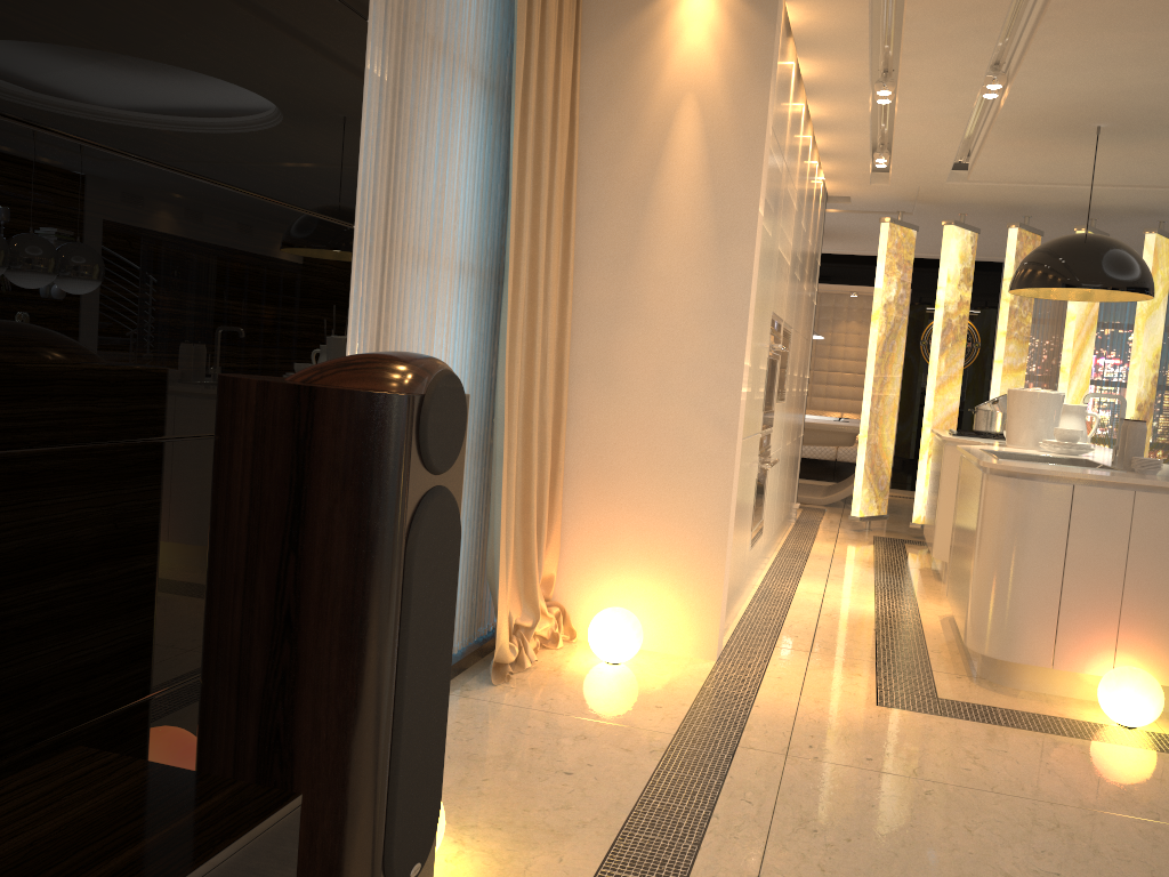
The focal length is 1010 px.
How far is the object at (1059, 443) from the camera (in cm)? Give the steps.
Endpoints: (1040, 444), (1090, 442)
Actual size ≈ 25.7 cm
Apparent size = √((1090 - 1040)² + (444 - 442)²) = 50 px
Distance from the camera = focal length · actual size / apparent size = 1010 · 25.7 / 50 = 519.1 cm
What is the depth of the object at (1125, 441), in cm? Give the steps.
Endpoints: (1130, 419), (1120, 469)
Actual size ≈ 21.3 cm
Apparent size = √((1130 - 1120)² + (469 - 419)²) = 51 px
Distance from the camera = focal length · actual size / apparent size = 1010 · 21.3 / 51 = 421.8 cm
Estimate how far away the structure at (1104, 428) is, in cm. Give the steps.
Endpoints: (1113, 393), (1113, 464)
Actual size ≈ 30.6 cm
Apparent size = 464 - 393 = 71 px
Distance from the camera = focal length · actual size / apparent size = 1010 · 30.6 / 71 = 435.3 cm
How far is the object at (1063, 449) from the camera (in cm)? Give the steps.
Endpoints: (1039, 446), (1093, 450)
Actual size ≈ 28.2 cm
Apparent size = √((1093 - 1039)² + (450 - 446)²) = 54 px
Distance from the camera = focal length · actual size / apparent size = 1010 · 28.2 / 54 = 527.4 cm
